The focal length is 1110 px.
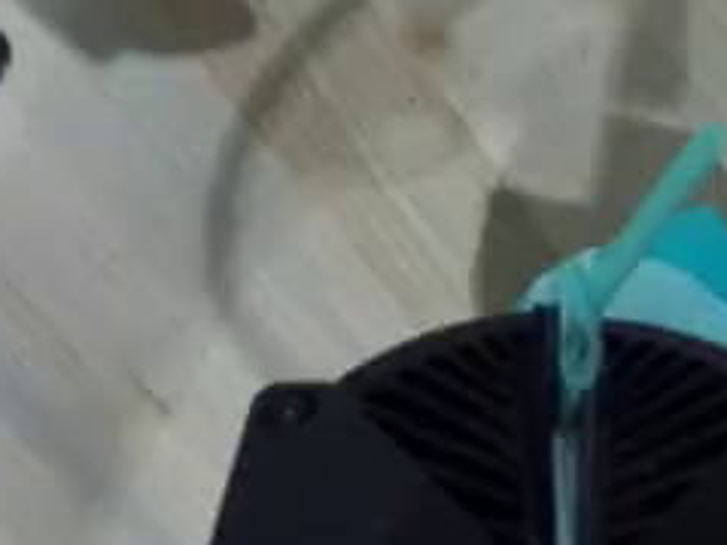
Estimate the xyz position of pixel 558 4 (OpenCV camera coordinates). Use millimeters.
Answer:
(49, -68, 276)

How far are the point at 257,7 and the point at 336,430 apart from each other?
15.9 cm

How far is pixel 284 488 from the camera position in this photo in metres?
0.154

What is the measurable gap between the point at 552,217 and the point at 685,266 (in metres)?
0.038

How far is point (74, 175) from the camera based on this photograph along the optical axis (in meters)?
0.316

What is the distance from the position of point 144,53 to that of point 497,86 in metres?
0.092

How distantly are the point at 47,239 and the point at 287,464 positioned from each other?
0.184 metres

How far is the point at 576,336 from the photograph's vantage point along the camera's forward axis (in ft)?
0.594

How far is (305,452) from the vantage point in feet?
0.525

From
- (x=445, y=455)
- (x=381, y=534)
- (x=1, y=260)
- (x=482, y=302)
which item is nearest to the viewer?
(x=381, y=534)

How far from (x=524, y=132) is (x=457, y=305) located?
0.052 metres

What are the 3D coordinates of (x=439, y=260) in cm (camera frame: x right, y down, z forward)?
(2.1, -0.3, 30.4)

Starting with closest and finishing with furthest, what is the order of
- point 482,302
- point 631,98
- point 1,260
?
point 631,98
point 482,302
point 1,260

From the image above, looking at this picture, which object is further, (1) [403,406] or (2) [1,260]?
(2) [1,260]

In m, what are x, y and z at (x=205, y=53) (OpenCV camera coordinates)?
(-0.040, -0.057, 0.298)

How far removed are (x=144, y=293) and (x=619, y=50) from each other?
14.6cm

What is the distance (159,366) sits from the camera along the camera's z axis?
330 millimetres

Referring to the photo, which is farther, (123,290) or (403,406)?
(123,290)

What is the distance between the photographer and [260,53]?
0.295 meters

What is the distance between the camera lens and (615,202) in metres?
0.290

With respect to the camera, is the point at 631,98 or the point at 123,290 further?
the point at 123,290

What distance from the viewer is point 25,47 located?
1.007 feet

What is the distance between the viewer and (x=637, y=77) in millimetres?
278
